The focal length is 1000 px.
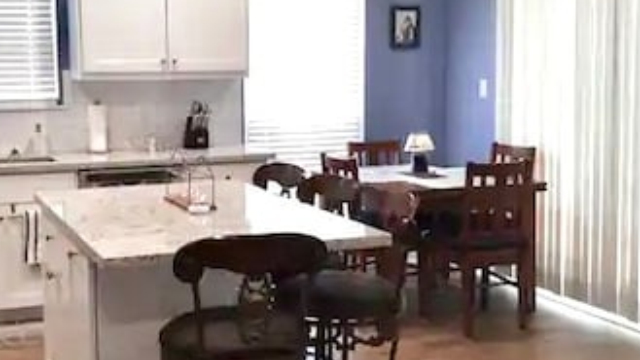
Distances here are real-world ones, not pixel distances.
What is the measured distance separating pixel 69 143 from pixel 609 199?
9.92 ft

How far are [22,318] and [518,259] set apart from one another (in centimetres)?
264

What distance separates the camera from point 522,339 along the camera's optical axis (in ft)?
16.5

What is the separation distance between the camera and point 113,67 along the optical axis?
548cm

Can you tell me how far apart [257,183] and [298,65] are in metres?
2.04

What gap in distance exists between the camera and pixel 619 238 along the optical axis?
17.2ft

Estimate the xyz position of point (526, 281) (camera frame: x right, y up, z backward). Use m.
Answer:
(1.06, -0.52, -5.27)

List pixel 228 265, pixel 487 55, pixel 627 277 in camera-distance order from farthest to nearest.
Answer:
1. pixel 487 55
2. pixel 627 277
3. pixel 228 265

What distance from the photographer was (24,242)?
5177 mm

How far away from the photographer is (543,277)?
5832mm

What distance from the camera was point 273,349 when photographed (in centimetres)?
279

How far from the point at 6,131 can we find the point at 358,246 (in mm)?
3234

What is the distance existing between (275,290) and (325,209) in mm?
1314

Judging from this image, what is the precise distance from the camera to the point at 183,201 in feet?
12.3

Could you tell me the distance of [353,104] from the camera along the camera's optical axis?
6.51 meters

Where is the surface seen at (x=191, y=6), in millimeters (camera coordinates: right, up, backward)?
(-729, 983, -5604)

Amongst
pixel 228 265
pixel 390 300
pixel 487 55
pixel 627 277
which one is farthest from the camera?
pixel 487 55

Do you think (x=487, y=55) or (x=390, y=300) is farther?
(x=487, y=55)

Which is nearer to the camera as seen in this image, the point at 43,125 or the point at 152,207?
the point at 152,207

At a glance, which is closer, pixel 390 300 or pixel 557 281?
pixel 390 300

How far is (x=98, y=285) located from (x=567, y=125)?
327cm

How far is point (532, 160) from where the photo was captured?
5437mm

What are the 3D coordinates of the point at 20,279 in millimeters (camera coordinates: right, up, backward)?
(-1590, -528, -5211)
